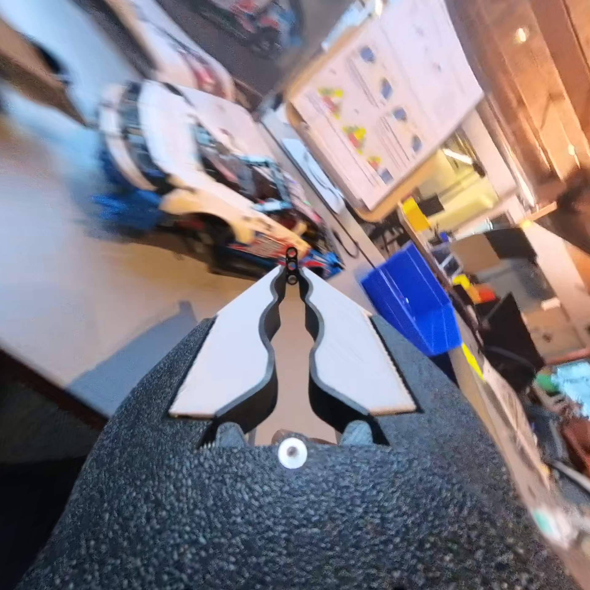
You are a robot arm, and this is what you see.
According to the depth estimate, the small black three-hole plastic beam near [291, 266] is 14.6 centimeters from the camera.
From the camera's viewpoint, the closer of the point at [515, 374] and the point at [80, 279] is the point at [80, 279].
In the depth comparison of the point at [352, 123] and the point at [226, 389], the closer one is the point at [226, 389].
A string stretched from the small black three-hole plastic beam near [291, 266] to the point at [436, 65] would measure 72.1 centimeters.
